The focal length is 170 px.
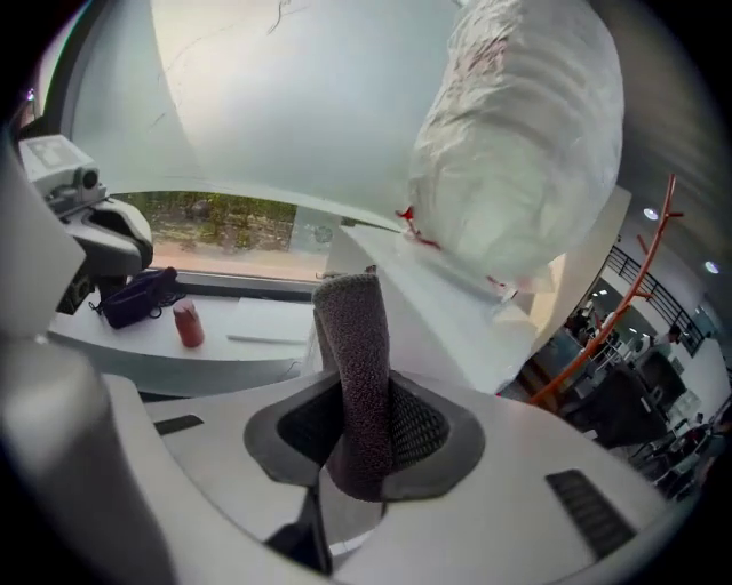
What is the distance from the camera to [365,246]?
19.9 centimetres

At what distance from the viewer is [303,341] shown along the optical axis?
1.857 feet

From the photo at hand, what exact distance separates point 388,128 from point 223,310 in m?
0.915

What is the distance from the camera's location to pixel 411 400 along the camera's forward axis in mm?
72

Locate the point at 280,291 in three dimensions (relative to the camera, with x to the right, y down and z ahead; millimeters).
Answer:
(-357, 13, 668)

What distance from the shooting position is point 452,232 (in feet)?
0.572

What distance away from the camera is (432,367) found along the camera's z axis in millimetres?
115

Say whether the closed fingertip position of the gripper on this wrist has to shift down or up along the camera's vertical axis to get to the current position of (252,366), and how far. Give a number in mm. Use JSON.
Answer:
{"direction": "down", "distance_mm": 189}

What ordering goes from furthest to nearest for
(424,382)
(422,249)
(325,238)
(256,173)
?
(325,238) → (256,173) → (422,249) → (424,382)

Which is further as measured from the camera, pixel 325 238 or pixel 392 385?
pixel 325 238

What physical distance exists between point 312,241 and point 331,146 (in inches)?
15.98

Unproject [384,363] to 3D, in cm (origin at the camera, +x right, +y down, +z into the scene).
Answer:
(0.9, 4.0, 8.7)

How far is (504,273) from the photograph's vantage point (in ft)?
0.479

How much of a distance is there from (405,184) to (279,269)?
2.282ft

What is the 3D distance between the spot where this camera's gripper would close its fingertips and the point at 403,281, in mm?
87

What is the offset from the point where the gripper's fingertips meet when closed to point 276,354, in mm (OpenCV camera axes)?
(-284, 158, 388)

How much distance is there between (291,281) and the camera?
74.1cm

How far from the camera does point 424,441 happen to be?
6.0 centimetres

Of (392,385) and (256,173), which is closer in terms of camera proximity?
(392,385)

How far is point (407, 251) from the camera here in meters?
0.214

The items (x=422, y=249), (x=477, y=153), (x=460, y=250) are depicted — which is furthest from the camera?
(x=422, y=249)

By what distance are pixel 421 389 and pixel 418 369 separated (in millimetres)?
54

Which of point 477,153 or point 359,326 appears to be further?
point 477,153

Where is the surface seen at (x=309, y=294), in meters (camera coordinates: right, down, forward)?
(-0.252, 0.024, 0.728)

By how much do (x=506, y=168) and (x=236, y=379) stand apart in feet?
2.491

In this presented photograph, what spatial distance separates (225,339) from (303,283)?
15.62 inches

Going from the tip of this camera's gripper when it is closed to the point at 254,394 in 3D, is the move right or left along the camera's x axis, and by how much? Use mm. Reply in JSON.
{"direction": "left", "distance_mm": 40}
